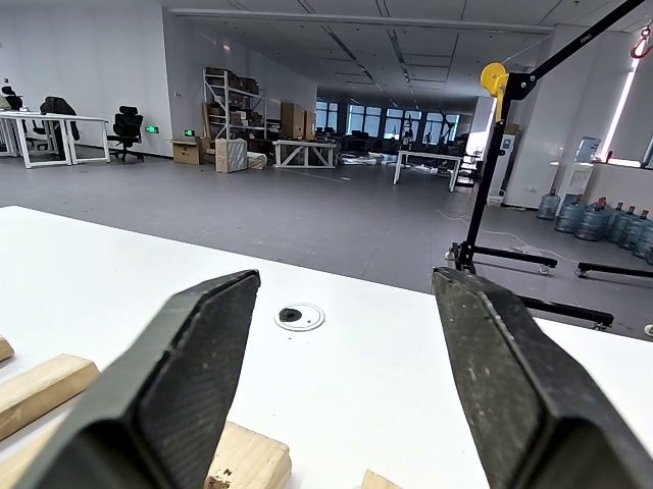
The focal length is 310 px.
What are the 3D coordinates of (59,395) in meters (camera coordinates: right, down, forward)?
(-0.207, 0.101, 0.228)

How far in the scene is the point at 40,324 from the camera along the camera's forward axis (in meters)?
0.316

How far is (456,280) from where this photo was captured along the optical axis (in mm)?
82

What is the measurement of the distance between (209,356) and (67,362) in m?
0.260

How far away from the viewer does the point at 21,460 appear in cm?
19.1

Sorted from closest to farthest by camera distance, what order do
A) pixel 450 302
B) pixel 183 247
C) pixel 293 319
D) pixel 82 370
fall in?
pixel 450 302, pixel 82 370, pixel 293 319, pixel 183 247

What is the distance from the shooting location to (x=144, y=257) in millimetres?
485

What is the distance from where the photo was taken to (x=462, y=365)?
0.078m

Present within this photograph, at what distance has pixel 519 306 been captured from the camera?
68 mm

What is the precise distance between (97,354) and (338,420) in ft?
0.752

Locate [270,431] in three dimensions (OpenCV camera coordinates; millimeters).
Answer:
(-49, 127, 229)

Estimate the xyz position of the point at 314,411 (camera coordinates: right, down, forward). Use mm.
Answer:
(-18, 122, 249)

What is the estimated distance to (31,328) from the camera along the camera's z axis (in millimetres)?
308

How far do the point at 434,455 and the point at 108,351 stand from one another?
29.6cm

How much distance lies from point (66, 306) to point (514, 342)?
17.73 inches

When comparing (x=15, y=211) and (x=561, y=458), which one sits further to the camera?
(x=15, y=211)

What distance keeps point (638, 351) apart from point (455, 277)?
43.9 centimetres

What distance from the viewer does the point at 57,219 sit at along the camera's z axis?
0.607 meters

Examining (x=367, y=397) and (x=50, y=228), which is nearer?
(x=367, y=397)

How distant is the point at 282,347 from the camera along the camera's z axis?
31.7 cm

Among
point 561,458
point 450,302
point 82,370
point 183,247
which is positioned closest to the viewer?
point 561,458

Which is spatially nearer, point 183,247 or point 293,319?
point 293,319

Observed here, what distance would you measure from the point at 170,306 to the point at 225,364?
0.067 feet
